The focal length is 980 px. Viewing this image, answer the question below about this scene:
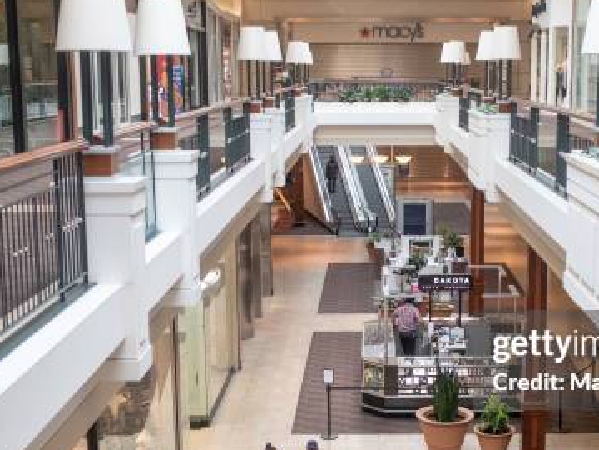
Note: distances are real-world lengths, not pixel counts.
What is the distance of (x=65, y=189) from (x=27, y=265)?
0.61 metres

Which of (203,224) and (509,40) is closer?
(203,224)

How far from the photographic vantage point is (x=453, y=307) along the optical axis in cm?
2000

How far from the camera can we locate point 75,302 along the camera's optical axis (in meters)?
5.26

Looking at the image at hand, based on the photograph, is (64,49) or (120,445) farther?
(120,445)

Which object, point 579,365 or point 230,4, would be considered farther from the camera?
point 230,4

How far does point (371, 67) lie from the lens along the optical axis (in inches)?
1623

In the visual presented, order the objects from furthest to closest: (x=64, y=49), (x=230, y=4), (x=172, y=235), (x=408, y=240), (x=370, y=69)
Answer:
(x=370, y=69) → (x=230, y=4) → (x=408, y=240) → (x=172, y=235) → (x=64, y=49)

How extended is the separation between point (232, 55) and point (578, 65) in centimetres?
1375

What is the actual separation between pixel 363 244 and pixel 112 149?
78.4ft

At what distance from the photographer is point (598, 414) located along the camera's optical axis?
1448cm

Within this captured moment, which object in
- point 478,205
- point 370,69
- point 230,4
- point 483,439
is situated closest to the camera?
point 483,439

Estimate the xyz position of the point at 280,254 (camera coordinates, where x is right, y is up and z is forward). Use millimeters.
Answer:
(-538, -834, 28163)

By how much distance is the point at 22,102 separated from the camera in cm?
1293

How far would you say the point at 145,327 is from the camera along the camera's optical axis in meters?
6.03

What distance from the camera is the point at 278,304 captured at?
71.7 feet

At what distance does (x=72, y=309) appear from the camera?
16.8 feet

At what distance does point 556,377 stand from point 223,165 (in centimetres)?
589

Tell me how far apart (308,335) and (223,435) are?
5.45m

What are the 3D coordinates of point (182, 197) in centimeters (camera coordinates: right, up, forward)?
(-89, 21, 761)

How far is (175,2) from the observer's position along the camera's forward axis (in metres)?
7.86

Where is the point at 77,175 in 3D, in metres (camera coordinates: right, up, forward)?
(-1.22, 0.27, 5.55)

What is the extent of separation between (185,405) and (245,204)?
277 centimetres
